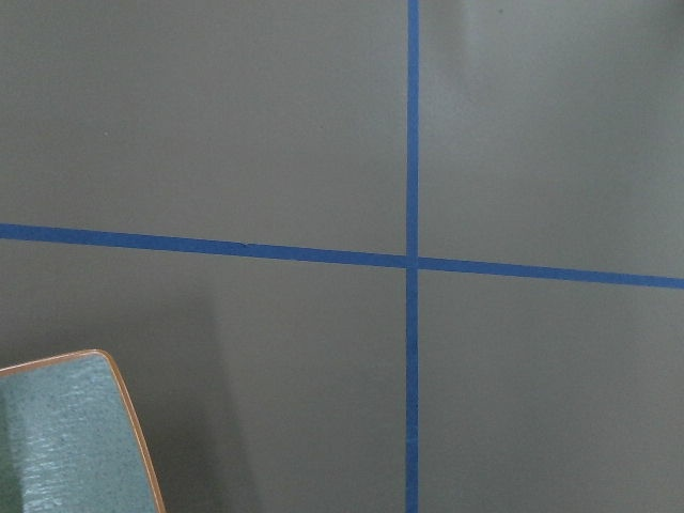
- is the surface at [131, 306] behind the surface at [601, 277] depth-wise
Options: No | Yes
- No
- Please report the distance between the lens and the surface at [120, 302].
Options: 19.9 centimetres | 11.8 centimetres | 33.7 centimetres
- 33.7 centimetres
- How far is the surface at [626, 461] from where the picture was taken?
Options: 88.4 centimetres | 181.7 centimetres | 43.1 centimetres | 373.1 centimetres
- 43.1 centimetres
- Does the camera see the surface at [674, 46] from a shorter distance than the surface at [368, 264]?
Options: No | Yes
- No
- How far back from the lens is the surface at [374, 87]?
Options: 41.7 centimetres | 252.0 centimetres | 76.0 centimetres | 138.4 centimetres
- 41.7 centimetres
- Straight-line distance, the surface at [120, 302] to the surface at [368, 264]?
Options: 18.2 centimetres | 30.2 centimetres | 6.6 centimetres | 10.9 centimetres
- 18.2 centimetres
